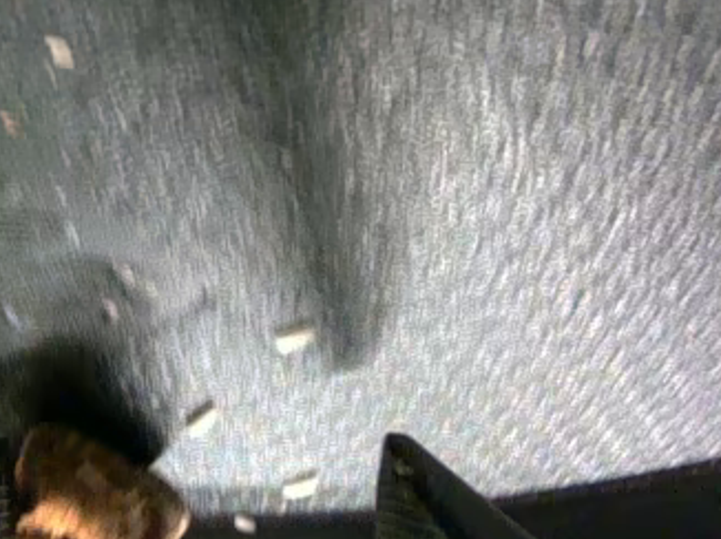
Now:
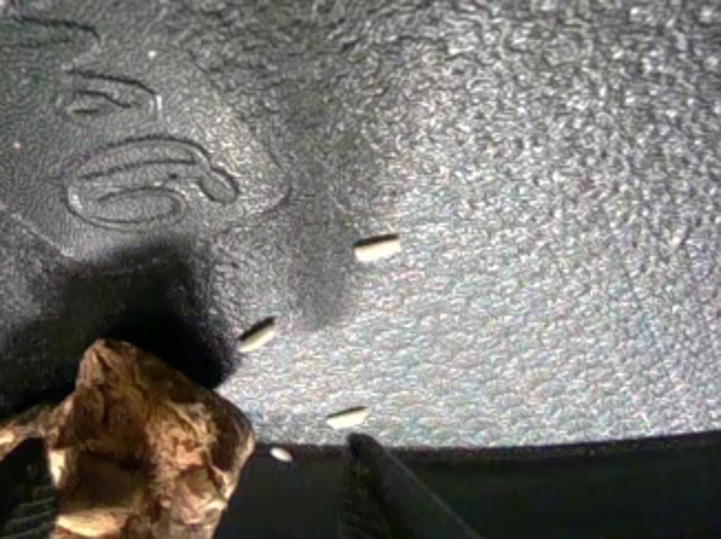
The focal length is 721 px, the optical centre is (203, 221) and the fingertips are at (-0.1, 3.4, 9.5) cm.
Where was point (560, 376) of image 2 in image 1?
[494, 433]
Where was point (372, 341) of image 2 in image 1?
[311, 415]
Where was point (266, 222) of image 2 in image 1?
[189, 319]
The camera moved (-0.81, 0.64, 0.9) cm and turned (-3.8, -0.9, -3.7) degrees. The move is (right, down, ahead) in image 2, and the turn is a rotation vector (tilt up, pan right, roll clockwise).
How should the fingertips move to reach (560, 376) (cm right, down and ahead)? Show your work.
Match in image 1: (494, 433)
Lens distortion: small
Without the rotation = (494, 433) rotated by (3.8, 0.9, 3.7) degrees = (489, 401)
Disparity in x = 489 - 560 = -71 px
Pixels from centre = 489 - 203 = 286 px
Depth = (focal length * move right - pixels from centre * move ahead) / disparity = (721 * (-0.81) - 286 * 0.9) / (-71) = (-584.01 - 257.4) / (-71) = -841.41 / (-71) = 11.9 cm
Right of the camera = (x - centre x) * depth / focal length = (560 - 203) * 11.9 / 721 = 5.9 cm
Down from the camera = (y - centre y) * depth / focal length = (376 - 221) * 11.9 / 721 = 2.6 cm
From the fingertips = (right, down, depth) - fingertips = (5.9, 2.6, 11.9) - (-0.1, 3.4, 9.5) = (6.0, -0.8, 2.4) cm
Between the fingers? no
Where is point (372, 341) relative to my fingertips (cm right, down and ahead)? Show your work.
Match in image 1: (311, 415)
Lens distortion: small
Without the rotation = (311, 415) rotated by (3.8, 0.9, 3.7) degrees = (310, 372)
Disparity in x = 310 - 372 = -62 px
Pixels from centre = 310 - 203 = 107 px
Depth = (focal length * move right - pixels from centre * move ahead) / disparity = (721 * (-0.81) - 107 * 0.9) / (-62) = (-584.01 - 96.3) / (-62) = -680.31 / (-62) = 11.0 cm
Right of the camera = (x - centre x) * depth / focal length = (372 - 203) * 11.0 / 721 = 2.6 cm
Down from the camera = (y - centre y) * depth / focal length = (341 - 221) * 11.0 / 721 = 1.8 cm
From the fingertips = (right, down, depth) - fingertips = (2.6, 1.8, 11.0) - (-0.1, 3.4, 9.5) = (2.7, -1.6, 1.5) cm
Between the fingers? no
